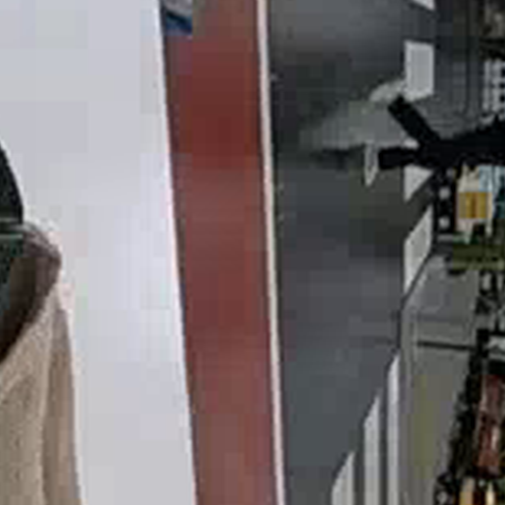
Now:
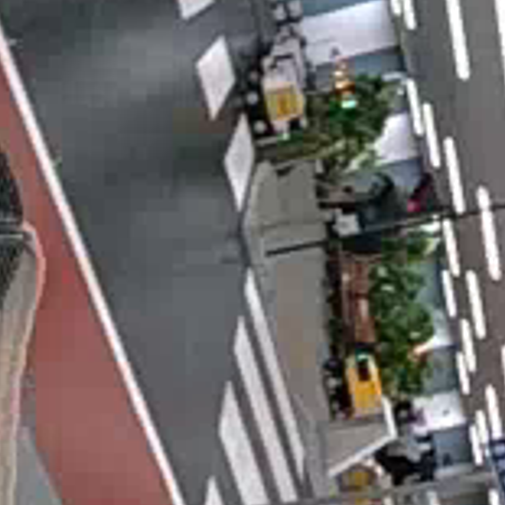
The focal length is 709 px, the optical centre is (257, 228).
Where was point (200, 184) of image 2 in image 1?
[377, 259]
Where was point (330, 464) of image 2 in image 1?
out of view
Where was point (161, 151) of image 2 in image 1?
[355, 212]
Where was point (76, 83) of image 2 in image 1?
[308, 127]
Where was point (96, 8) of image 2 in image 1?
[339, 68]
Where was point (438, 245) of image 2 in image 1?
out of view
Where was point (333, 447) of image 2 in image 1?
out of view
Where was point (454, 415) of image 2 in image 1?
out of view
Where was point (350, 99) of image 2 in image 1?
out of view
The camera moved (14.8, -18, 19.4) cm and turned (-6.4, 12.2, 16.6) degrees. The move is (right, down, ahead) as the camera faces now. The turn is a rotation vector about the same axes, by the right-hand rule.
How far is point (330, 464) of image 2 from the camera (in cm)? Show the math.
Same point in image 1: out of view, so can't triangulate
Estimated depth ≈ 701.2 cm
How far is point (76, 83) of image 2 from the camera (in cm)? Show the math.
Same point in image 1: (308, 127)
Lens distortion: small
Without the rotation = (308, 127) rotated by (6.4, -12.2, -16.6) degrees = (114, 55)
Shift in x = 114 - 76 = 38 px
Pixels from centre = 114 - 257 = -143 px
Depth = (focal length × move right - pixels from centre × move ahead) / shift = (709 × 14.8 - (-143) × 19.4) / 38 = (10493.2 - (-2774.2)) / 38 = 13267.4 / 38 = 349.1 cm
